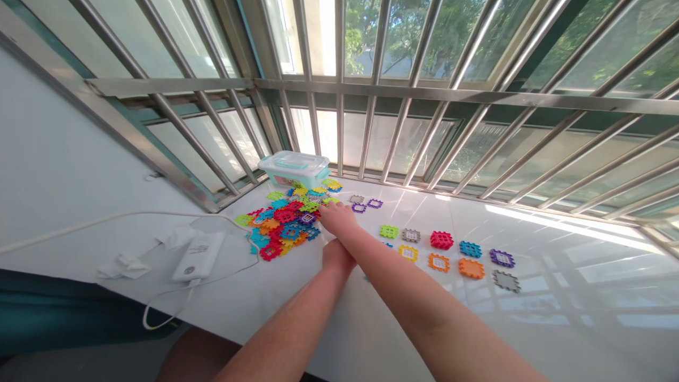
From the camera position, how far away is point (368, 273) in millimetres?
311

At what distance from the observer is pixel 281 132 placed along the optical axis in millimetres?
767

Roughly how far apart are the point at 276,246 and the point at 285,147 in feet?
2.000

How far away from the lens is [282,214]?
55.3 cm

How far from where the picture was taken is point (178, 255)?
44.6 centimetres

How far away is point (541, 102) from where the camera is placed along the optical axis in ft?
1.169

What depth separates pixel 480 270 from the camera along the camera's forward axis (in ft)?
1.280

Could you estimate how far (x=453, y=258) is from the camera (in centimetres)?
42.9

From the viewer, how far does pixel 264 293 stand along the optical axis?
38.1 cm

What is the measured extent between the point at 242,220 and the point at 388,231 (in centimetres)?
47.3

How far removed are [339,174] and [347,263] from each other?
498mm

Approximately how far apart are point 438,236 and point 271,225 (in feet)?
1.646

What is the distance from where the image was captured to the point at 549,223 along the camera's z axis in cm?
59.7

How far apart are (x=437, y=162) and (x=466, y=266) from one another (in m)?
0.467

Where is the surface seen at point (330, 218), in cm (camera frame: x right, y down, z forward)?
(-2.2, 9.6, 44.0)

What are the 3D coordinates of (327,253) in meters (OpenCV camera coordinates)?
(-0.028, 0.208, 0.411)

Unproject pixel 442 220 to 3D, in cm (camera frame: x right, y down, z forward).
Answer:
(36.5, 14.1, 55.9)

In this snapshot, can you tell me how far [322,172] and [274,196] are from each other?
8.75 inches
